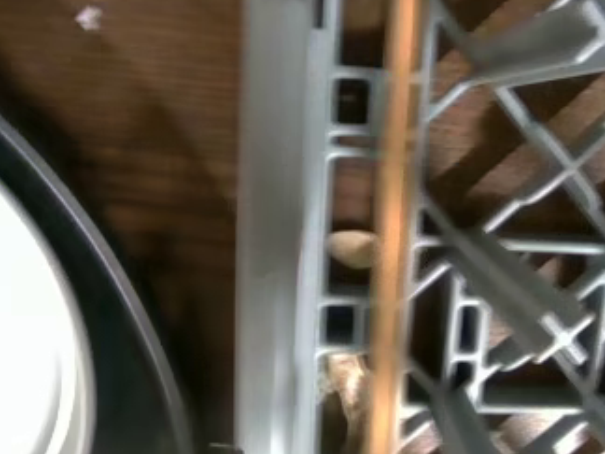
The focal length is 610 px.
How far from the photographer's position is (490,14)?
6.99 inches

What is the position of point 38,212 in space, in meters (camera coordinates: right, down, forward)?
(-0.075, -0.004, 0.183)

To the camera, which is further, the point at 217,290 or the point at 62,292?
the point at 217,290

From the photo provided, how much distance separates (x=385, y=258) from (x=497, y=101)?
2.30 inches

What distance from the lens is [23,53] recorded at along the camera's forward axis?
19.2cm

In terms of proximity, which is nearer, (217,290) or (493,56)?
(493,56)

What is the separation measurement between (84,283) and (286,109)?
0.080m

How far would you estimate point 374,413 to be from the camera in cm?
19.3

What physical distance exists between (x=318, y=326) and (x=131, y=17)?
108 mm

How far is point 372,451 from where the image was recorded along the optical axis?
0.640 feet

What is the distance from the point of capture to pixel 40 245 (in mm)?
180

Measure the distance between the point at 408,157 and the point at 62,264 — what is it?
0.353 feet

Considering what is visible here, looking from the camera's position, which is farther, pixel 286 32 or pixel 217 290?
pixel 217 290

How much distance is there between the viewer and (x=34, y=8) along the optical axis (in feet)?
0.622

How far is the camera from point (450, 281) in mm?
185

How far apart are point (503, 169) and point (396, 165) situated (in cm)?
3.5

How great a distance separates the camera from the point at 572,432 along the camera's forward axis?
195 mm

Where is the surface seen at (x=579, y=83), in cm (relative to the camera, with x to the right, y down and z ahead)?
(8.4, -4.4, 17.9)

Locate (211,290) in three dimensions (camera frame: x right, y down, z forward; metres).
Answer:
(-0.029, 0.021, 0.202)

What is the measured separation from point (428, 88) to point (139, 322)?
110 mm

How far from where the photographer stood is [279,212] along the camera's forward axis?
0.181 m
